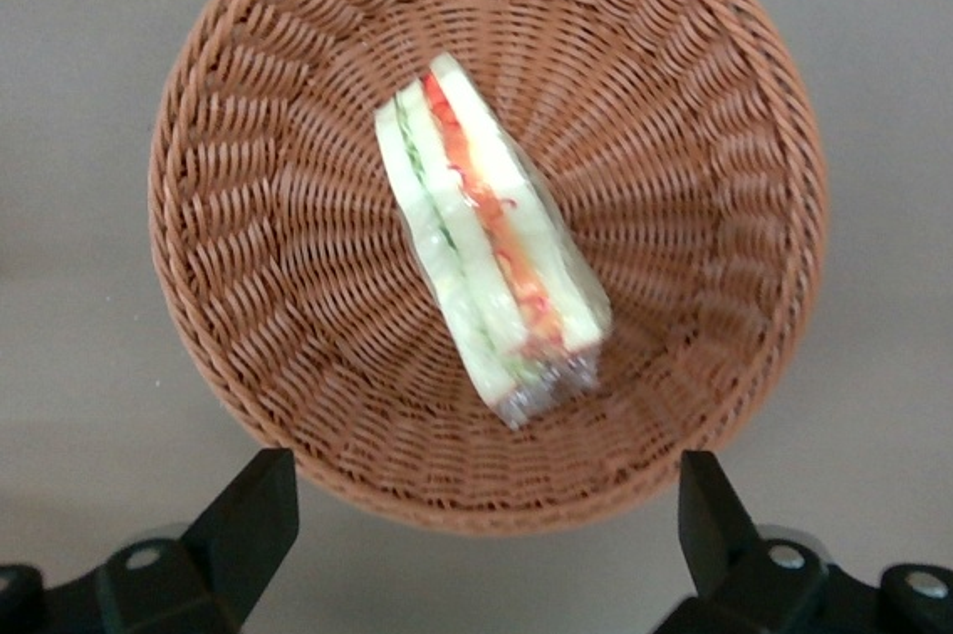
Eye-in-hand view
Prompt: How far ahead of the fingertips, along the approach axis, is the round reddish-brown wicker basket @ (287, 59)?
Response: 6.0 inches.

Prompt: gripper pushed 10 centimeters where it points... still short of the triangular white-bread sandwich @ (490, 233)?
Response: No.

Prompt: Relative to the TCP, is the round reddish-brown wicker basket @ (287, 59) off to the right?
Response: No.

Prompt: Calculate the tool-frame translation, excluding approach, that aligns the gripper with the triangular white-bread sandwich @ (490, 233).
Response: Left: 0.2 inches, up: 1.8 inches.

